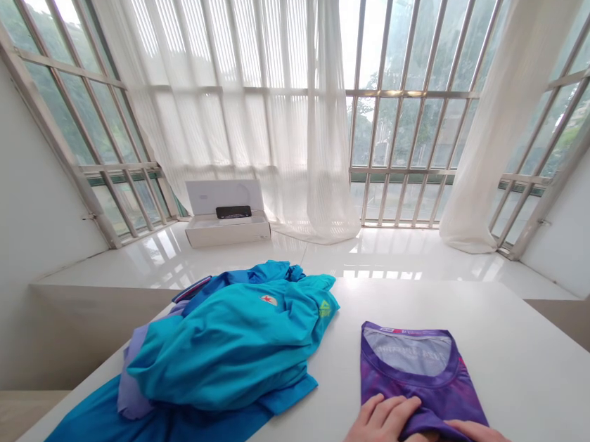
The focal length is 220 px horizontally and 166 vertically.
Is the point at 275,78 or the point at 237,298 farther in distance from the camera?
the point at 275,78

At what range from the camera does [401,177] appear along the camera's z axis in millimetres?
1085

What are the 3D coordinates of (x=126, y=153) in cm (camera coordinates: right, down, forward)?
(-77.5, -41.4, 121.3)

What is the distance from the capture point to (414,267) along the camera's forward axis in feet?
4.258

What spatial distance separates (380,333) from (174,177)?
4.387 ft

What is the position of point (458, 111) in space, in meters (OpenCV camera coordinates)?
(0.748, -0.672, 0.923)

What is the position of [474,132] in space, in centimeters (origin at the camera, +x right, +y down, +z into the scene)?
(77.4, -51.1, 84.8)

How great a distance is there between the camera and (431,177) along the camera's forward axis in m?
1.085

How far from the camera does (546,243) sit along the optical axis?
631mm

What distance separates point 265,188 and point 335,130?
0.518m

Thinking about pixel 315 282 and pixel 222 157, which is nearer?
pixel 315 282

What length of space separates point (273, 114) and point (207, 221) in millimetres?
739

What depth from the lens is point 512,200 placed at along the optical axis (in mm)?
817

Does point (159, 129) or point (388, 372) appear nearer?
point (388, 372)

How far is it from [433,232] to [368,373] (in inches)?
41.05

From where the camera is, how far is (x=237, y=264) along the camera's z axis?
1706mm

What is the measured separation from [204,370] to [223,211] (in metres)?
1.020

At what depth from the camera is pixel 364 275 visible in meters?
1.451

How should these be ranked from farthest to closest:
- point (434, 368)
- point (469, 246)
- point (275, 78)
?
1. point (275, 78)
2. point (469, 246)
3. point (434, 368)

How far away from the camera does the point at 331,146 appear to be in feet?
3.406

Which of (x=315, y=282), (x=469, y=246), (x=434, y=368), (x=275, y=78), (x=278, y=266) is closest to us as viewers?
(x=434, y=368)

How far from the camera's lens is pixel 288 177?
1.149 meters

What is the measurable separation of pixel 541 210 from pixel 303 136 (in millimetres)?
1047
